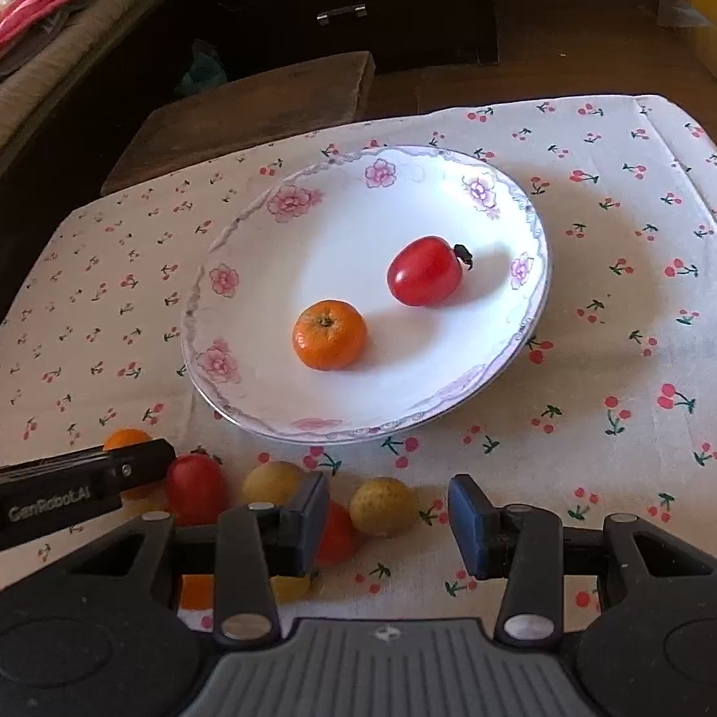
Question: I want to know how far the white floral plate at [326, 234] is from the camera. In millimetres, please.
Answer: 277mm

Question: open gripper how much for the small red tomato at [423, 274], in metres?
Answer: 0.035m

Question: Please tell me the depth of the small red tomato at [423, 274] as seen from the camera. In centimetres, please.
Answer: 21.8cm

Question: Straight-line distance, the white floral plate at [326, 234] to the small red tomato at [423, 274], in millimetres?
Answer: 87mm

